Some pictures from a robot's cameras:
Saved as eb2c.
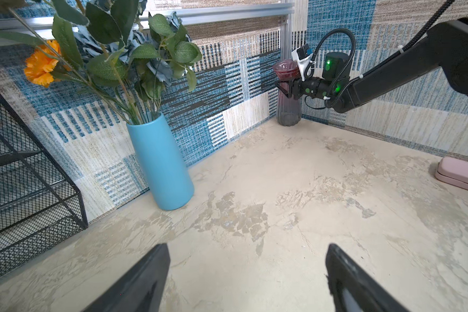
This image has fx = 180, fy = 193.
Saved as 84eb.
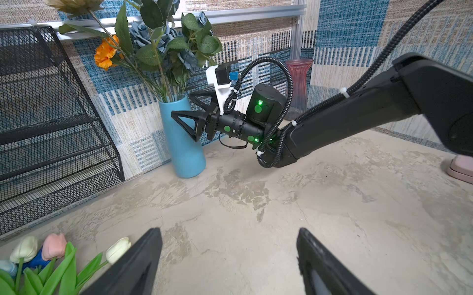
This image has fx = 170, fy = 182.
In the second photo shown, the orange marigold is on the left.
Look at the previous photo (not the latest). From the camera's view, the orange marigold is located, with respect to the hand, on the left.
